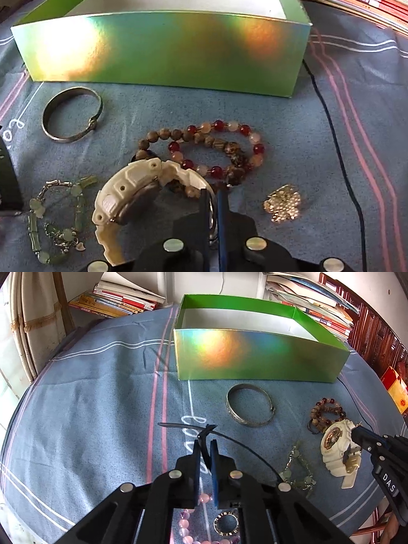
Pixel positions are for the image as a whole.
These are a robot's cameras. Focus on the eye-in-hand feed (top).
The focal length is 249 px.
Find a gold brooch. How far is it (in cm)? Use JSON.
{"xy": [282, 202], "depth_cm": 13.8}
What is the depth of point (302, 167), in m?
0.168
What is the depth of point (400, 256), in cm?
11.9
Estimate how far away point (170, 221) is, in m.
0.141
